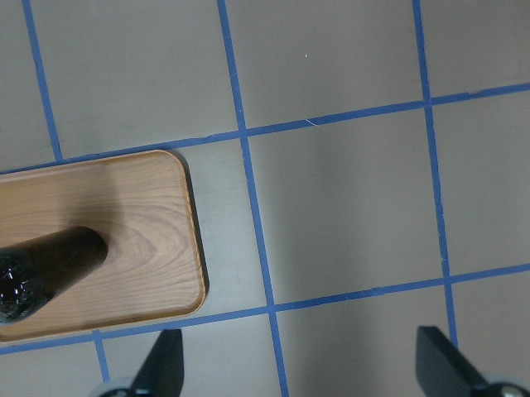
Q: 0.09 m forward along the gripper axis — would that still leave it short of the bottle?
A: Yes.
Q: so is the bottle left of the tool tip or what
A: Yes.
